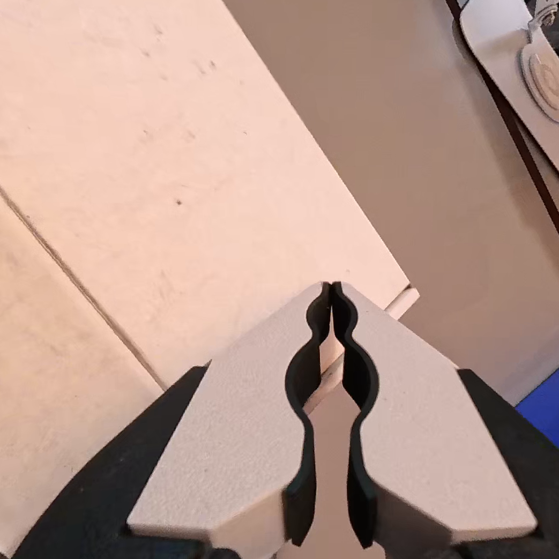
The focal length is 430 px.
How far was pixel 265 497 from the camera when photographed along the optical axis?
0.065 m

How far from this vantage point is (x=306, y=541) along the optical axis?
6.85 inches

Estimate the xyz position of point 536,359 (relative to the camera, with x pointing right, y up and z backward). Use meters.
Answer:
(0.195, -0.061, -0.298)

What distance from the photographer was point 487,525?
0.187ft

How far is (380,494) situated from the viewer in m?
0.064

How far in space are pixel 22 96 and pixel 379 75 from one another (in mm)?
244

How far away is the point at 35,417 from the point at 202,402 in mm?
48

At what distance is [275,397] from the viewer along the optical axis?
0.085 m

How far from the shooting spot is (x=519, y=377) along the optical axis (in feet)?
0.924

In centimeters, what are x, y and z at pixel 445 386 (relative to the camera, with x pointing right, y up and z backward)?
(3.5, -2.3, -8.4)

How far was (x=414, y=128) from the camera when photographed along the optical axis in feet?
1.011

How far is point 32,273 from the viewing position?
4.47 inches

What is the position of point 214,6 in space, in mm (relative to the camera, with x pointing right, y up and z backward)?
(-21, 94, -169)

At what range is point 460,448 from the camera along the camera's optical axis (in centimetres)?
7.0
